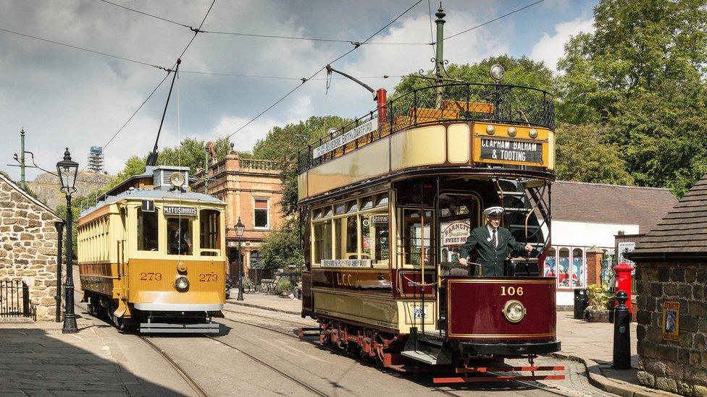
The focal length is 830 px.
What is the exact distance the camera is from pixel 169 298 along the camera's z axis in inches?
700

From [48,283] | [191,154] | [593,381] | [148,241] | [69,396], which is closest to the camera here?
[69,396]

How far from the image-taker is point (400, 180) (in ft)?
40.2

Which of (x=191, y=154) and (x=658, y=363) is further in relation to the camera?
(x=191, y=154)

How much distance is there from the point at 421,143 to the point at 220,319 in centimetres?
1396

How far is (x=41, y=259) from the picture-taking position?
21312 millimetres

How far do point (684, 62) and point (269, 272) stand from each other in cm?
2644

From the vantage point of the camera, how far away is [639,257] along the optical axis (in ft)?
36.8

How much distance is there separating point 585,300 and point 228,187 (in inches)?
1377

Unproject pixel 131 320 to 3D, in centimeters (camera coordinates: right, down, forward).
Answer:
(-524, 289, 1952)

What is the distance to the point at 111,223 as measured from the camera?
1900 centimetres

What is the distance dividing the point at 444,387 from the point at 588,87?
39.4 m

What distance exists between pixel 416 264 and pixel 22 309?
1328cm

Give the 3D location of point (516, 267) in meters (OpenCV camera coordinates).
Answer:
(2.25, 0.95, 11.45)

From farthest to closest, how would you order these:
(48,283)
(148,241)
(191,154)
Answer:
(191,154) → (48,283) → (148,241)

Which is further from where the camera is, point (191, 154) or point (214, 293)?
point (191, 154)

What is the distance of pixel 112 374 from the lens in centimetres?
1188

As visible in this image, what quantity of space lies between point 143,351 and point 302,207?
14.8 feet

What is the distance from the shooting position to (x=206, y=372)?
12680 mm

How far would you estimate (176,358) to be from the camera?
567 inches

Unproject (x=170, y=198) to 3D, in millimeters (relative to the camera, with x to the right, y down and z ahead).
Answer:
(-4064, 0, 18375)

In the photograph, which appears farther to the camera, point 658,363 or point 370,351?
point 370,351

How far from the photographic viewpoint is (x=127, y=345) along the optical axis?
16.3 metres
